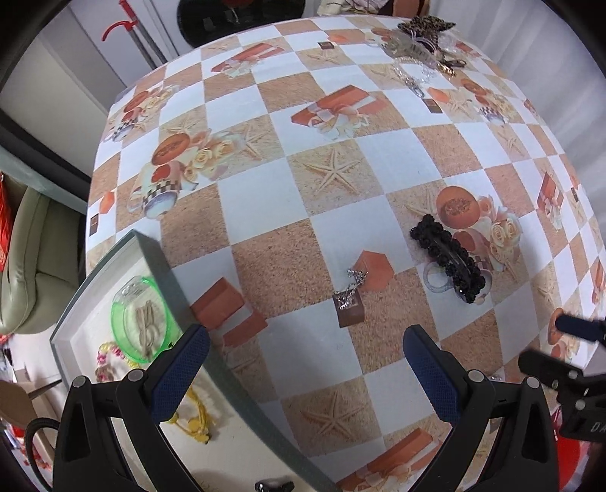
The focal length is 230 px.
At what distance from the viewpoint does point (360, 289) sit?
0.17 meters

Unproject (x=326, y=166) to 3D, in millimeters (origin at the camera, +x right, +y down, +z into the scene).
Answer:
(18, -81, 194)

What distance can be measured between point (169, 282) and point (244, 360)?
8.6cm

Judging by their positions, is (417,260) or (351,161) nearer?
(417,260)

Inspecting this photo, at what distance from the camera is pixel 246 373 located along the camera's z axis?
0.16m

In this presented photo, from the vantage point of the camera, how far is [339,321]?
168 millimetres

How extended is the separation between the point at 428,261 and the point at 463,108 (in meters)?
0.23

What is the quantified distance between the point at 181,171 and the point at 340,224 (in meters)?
0.17

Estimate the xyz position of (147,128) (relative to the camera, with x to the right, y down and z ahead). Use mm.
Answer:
(-211, -174, 223)

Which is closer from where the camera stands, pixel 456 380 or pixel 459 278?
pixel 456 380

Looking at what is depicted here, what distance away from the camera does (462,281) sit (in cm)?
15.8

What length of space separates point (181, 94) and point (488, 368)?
1.569 feet

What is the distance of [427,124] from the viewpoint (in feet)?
0.66

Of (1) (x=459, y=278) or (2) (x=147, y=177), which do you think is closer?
(1) (x=459, y=278)

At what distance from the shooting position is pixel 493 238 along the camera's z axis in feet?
0.56

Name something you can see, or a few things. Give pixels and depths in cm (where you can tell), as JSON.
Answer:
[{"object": "hair clip", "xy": [448, 257], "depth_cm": 16.3}, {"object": "tray", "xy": [166, 273], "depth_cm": 17.0}, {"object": "chain", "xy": [350, 289]}, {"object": "green case", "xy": [125, 322], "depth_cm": 17.0}, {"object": "tabletop", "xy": [264, 197], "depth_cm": 19.1}]

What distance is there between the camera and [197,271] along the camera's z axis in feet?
0.60

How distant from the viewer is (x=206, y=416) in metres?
0.15
